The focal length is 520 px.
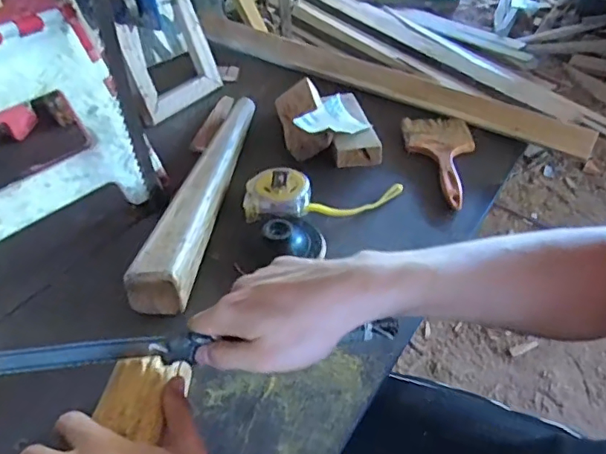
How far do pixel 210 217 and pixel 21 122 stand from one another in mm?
340

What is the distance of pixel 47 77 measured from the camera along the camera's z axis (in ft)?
1.676

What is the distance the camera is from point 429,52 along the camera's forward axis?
225.2 cm

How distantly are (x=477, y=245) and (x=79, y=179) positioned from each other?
39.6cm

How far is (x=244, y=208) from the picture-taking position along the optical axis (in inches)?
22.53

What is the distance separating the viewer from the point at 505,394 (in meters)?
1.195

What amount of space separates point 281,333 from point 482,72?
2.091m

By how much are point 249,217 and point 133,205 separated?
132 millimetres

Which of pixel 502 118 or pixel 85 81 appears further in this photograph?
pixel 502 118

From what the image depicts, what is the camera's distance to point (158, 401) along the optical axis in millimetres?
382

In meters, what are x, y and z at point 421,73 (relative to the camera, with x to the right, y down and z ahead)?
(0.517, -0.662, 2.187)

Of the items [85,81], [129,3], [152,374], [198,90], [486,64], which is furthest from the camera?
[486,64]

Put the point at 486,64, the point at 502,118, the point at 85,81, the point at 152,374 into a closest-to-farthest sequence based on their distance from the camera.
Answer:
the point at 152,374 → the point at 85,81 → the point at 502,118 → the point at 486,64

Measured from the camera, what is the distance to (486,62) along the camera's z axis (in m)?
2.311

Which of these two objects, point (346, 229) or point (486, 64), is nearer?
point (346, 229)

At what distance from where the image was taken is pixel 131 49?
2.301ft

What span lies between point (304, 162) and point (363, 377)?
306 mm

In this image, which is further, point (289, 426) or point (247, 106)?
point (247, 106)

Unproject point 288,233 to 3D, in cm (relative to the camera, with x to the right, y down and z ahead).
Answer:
(-1.2, 0.7, 52.5)

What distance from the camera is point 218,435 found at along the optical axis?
1.322 feet

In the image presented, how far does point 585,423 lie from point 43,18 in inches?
50.15

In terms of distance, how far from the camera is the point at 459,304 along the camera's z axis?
14.61 inches

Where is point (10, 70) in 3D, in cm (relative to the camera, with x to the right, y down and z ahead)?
(-25.0, -13.6, 48.5)
